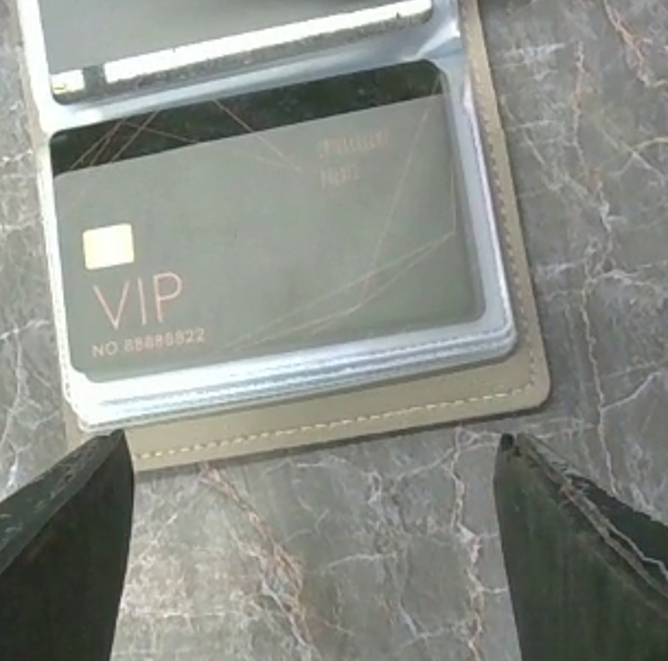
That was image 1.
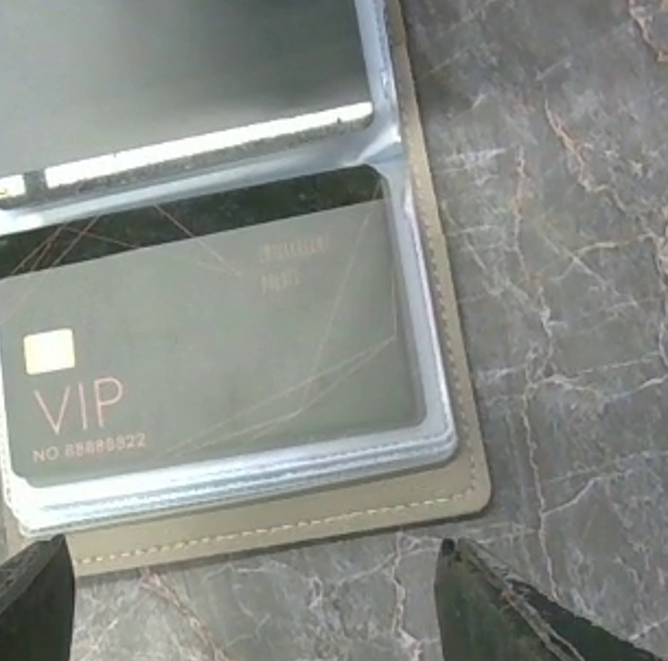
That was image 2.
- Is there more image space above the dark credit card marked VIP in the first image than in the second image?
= no
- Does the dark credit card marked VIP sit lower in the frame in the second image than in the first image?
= yes
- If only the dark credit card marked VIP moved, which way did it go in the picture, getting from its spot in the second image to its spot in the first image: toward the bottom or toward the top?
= toward the top
